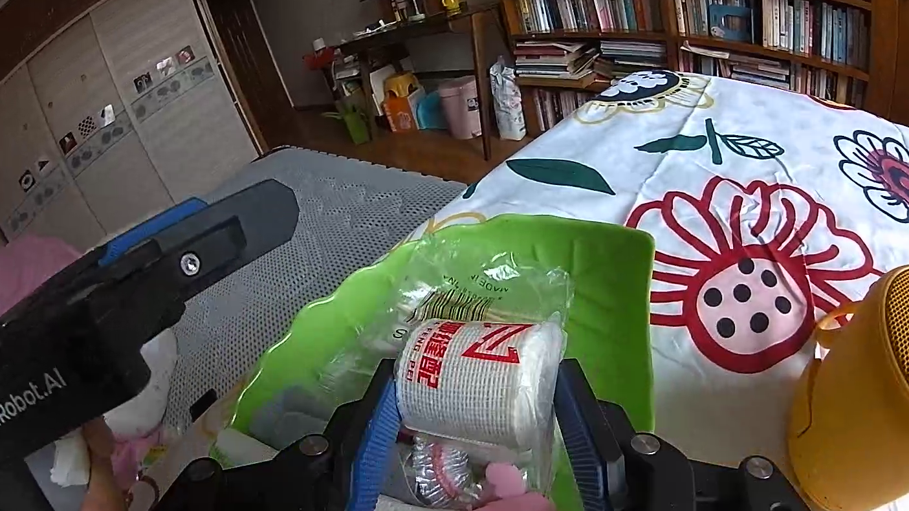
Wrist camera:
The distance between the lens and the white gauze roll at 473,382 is 98 mm.
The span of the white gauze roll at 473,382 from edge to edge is 43 mm.
